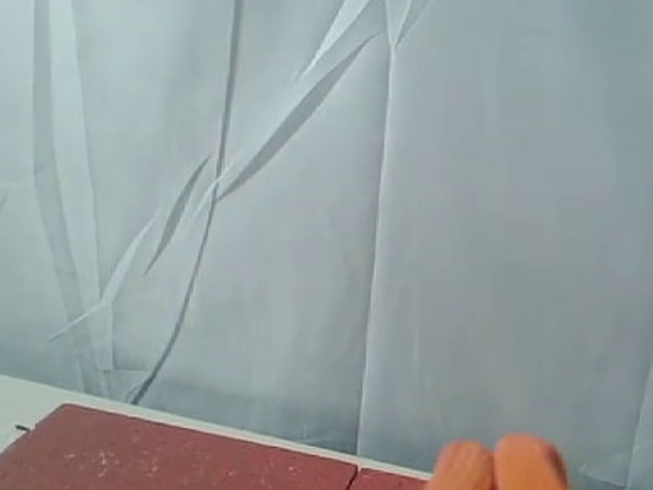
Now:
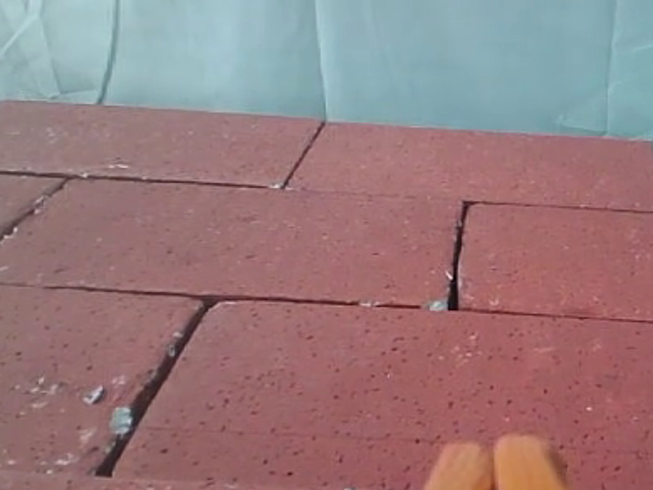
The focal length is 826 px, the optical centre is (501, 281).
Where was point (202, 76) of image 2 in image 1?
[251, 375]
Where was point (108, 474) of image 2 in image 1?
out of view
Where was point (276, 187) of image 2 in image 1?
out of view
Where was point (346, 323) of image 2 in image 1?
out of view
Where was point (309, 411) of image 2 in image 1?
out of view
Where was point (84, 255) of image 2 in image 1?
out of view
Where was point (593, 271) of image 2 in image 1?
out of view
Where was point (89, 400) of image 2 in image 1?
out of view
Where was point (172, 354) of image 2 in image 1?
out of view
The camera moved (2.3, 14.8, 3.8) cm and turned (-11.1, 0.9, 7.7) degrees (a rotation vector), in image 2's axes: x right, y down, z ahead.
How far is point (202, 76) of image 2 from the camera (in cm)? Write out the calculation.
In image 1: (251, 375)
Lens distortion: small
Without the rotation = (251, 375) rotated by (11.1, -0.9, -7.7) degrees = (243, 248)
Disparity in y = 248 - 76 = 172 px
Pixels from centre = 248 - 281 = -33 px
Depth = (focal length · move down - pixels from centre · move ahead) / disparity = (826 · 14.8 - (-33) · 3.8) / 172 = (12224.8 - (-125.4)) / 172 = 12350.2 / 172 = 71.8 cm
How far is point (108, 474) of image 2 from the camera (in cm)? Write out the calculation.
In image 1: out of view, so can't triangulate
Depth ≈ 30.0 cm
